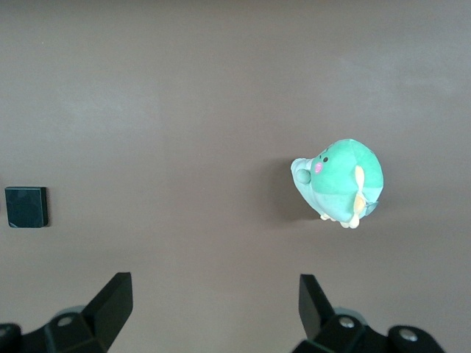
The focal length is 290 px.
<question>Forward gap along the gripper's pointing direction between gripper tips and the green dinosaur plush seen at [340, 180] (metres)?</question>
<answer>About 0.243 metres.</answer>
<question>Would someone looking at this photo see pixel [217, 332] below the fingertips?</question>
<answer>Yes.</answer>
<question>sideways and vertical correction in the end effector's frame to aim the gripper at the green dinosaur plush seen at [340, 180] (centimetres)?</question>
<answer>You'd move 15.9 centimetres to the right and 2.8 centimetres up.</answer>
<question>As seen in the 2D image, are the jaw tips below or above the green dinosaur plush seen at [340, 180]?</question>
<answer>The jaw tips appear below the green dinosaur plush seen at [340, 180] in the 2D image.</answer>
